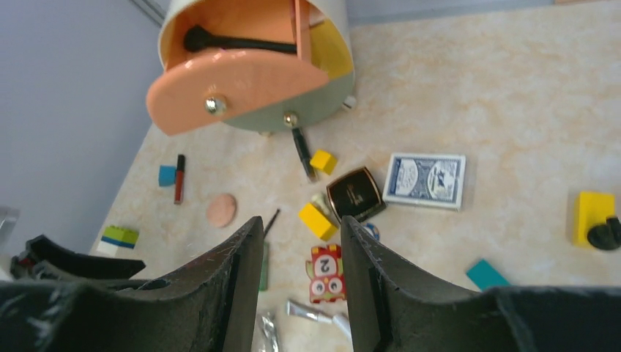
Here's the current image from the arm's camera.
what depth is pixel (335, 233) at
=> ~16.8 in
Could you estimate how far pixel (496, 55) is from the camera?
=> ~16.6 in
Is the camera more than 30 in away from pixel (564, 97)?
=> no
